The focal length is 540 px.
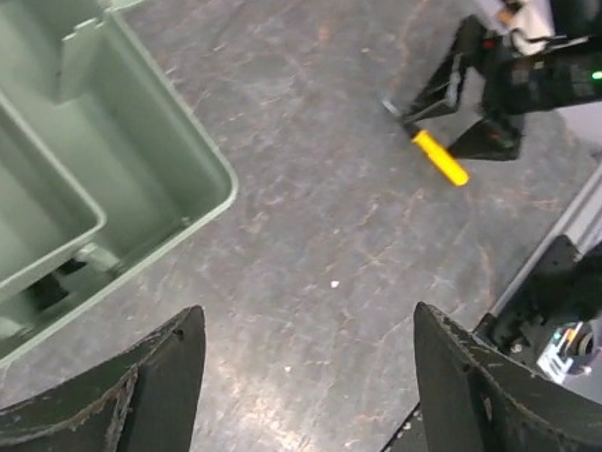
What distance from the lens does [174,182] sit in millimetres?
462

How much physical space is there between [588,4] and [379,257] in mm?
299

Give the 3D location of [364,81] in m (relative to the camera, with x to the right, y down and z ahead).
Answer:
(0.074, -0.167, 0.633)

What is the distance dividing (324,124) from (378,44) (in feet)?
0.473

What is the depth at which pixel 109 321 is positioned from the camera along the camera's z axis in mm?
445

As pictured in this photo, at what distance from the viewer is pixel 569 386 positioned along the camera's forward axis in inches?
25.02

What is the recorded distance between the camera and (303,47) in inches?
23.98

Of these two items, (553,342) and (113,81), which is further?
(553,342)

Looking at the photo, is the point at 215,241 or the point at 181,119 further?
the point at 215,241

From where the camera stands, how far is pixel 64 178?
289mm

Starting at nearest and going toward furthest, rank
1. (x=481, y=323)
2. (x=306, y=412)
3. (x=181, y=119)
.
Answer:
1. (x=181, y=119)
2. (x=306, y=412)
3. (x=481, y=323)

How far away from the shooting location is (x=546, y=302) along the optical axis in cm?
62.0

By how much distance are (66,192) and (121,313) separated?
18.0cm

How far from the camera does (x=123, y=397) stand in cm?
8.6

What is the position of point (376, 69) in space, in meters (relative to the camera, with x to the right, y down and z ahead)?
(0.090, -0.185, 0.646)

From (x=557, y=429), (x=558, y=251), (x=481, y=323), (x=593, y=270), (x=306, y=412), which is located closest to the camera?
(x=557, y=429)

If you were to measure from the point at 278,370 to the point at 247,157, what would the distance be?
208 millimetres

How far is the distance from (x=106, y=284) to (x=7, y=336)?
0.065 m

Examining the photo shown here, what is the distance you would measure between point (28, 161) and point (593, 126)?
77.6cm

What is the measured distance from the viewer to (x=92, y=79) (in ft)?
1.523

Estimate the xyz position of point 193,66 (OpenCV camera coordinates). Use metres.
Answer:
(-0.106, -0.157, 0.544)

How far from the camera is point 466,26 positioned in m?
0.547
